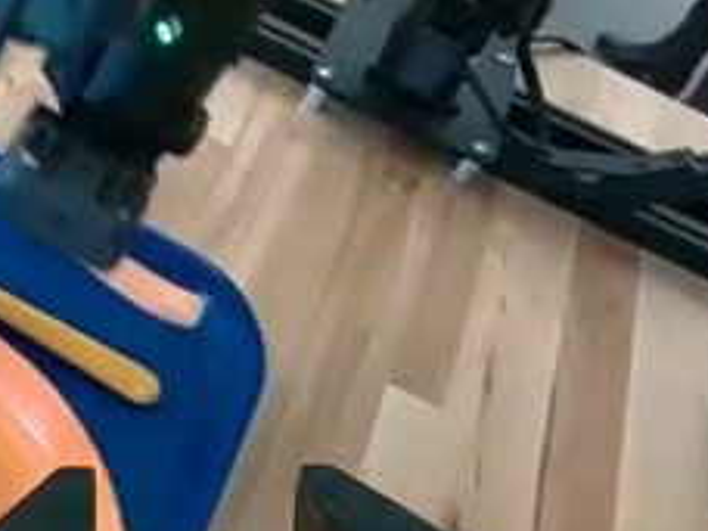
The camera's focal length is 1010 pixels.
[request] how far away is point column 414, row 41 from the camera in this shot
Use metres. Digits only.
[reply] 0.667
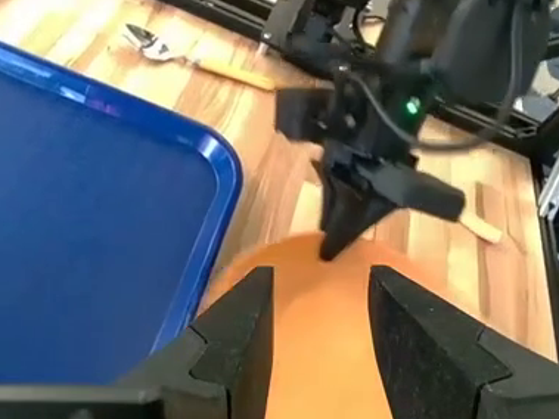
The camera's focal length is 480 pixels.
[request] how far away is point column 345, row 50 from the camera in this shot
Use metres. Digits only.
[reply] 0.633
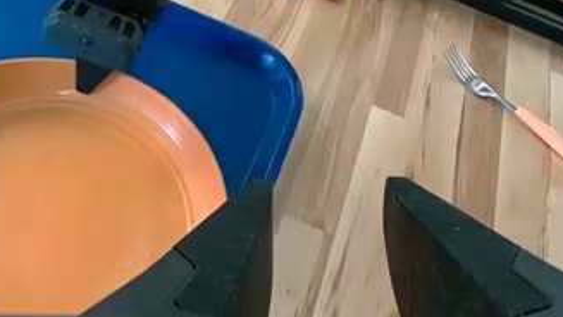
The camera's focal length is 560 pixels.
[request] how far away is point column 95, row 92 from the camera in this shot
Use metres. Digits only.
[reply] 0.428
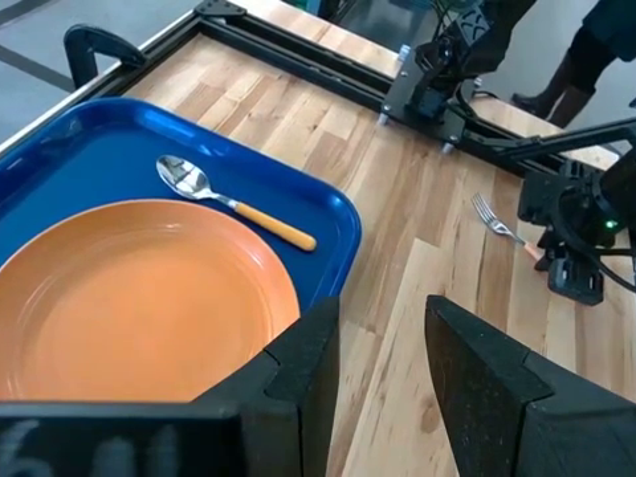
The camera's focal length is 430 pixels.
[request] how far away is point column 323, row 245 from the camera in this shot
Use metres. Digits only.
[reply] 0.492
